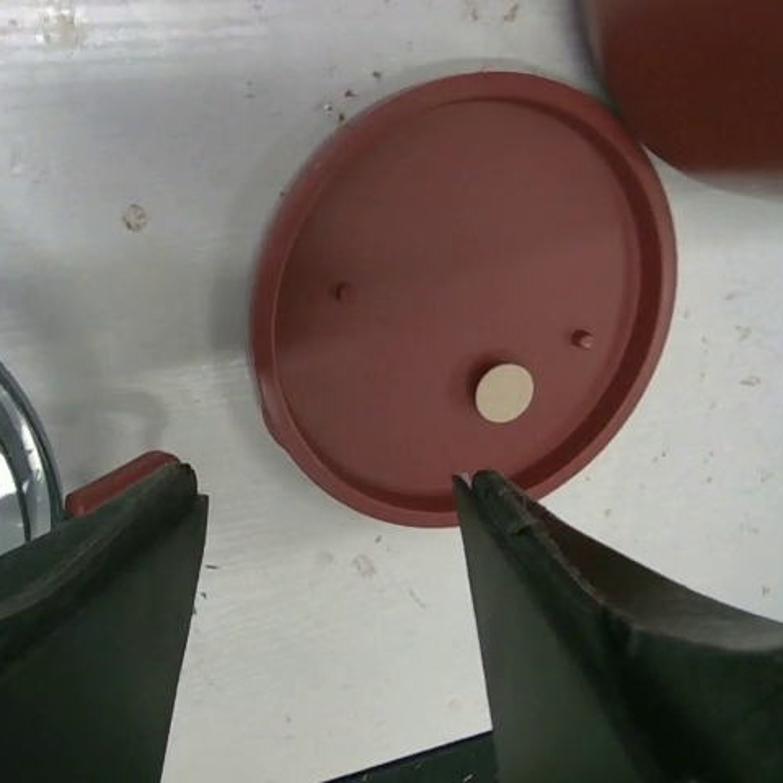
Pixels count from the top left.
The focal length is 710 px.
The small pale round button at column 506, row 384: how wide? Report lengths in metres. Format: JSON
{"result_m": 0.021}
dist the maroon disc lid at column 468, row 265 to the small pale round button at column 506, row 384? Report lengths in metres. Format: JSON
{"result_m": 0.042}
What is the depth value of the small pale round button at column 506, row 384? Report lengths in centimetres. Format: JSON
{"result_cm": 23.7}
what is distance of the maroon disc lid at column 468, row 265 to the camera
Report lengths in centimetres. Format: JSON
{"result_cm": 22.3}
